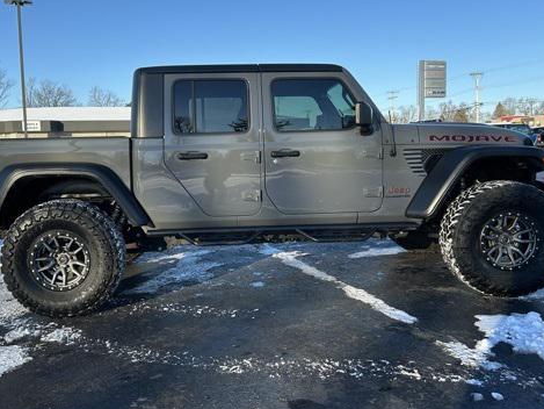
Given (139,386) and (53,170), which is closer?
(139,386)

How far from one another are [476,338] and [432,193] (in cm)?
138

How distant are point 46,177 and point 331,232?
2.52 m

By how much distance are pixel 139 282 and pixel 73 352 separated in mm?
1652

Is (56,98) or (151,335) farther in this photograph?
(56,98)

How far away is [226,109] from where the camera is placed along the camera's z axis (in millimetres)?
4394

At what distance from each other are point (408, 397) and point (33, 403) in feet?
6.77

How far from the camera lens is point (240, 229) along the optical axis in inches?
172

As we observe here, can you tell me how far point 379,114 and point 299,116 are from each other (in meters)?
0.72

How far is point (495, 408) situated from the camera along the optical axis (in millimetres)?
2661

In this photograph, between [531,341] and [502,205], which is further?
[502,205]

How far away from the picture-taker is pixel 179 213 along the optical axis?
14.1ft

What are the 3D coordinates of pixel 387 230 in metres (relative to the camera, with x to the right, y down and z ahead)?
(1.05, 0.24, 4.61)

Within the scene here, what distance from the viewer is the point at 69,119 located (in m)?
33.1

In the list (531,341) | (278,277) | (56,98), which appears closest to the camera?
(531,341)

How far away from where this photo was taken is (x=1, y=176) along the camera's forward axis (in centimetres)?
402

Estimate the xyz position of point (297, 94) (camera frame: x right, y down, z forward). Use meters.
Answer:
(0.23, -0.98, 4.48)

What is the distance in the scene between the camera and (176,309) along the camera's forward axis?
4.20 m

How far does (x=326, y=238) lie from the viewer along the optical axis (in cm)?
452

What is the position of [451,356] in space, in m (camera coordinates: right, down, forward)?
(1.14, 0.96, 3.26)

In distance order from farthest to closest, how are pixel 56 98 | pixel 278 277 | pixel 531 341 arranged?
pixel 56 98 > pixel 278 277 > pixel 531 341

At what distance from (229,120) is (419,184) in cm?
179

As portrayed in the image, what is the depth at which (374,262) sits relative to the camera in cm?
576
